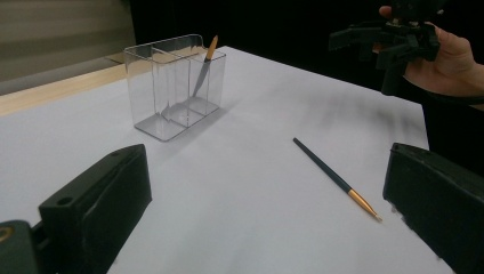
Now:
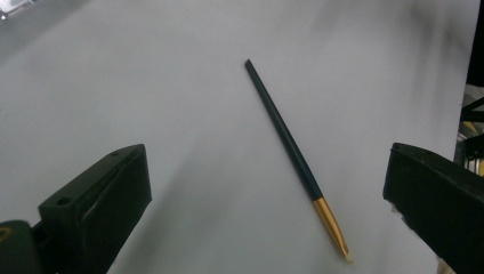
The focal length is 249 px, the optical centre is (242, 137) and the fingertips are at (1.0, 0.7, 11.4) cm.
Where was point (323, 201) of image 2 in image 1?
[353, 191]
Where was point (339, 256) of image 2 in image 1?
[371, 217]
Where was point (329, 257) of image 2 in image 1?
[363, 221]
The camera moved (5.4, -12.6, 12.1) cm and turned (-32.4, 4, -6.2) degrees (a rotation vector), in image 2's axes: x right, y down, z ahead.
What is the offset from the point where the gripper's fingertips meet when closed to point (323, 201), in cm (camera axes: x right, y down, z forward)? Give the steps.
Same point in image 1: (353, 191)
Lens distortion: small
Without the rotation = (353, 191) rotated by (32.4, -4, 6.2) degrees = (337, 58)
Disparity in y = 58 - 201 = -143 px
Pixels from centre = 58 - 137 = -79 px
Depth = (focal length * move down - pixels from centre * move ahead) / disparity = (249 * (-12.6) - (-79) * 12.1) / (-143) = (-3137.4 - (-955.9)) / (-143) = -2181.5 / (-143) = 15.3 cm
Right of the camera = (x - centre x) * depth / focal length = (323 - 242) * 15.3 / 249 = 5.0 cm
Down from the camera = (y - centre y) * depth / focal length = (201 - 137) * 15.3 / 249 = 3.9 cm
Offset = (right, down, depth) - fingertips = (5.0, 3.9, 15.3) - (1.0, 0.7, 11.4) = (4.0, 3.2, 3.9) cm
Between the fingers? no
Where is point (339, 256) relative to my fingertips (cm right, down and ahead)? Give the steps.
Same point in image 1: (371, 217)
Lens distortion: small
Without the rotation = (371, 217) rotated by (32.4, -4, 6.2) degrees = (345, 84)
Disparity in y = 84 - 256 = -172 px
Pixels from centre = 84 - 137 = -53 px
Depth = (focal length * move down - pixels from centre * move ahead) / disparity = (249 * (-12.6) - (-53) * 12.1) / (-172) = (-3137.4 - (-641.3)) / (-172) = -2496.1 / (-172) = 14.5 cm
Right of the camera = (x - centre x) * depth / focal length = (339 - 242) * 14.5 / 249 = 5.6 cm
Down from the camera = (y - centre y) * depth / focal length = (256 - 137) * 14.5 / 249 = 6.9 cm
Offset = (right, down, depth) - fingertips = (5.6, 6.9, 14.5) - (1.0, 0.7, 11.4) = (4.6, 6.2, 3.1) cm
Between the fingers? no
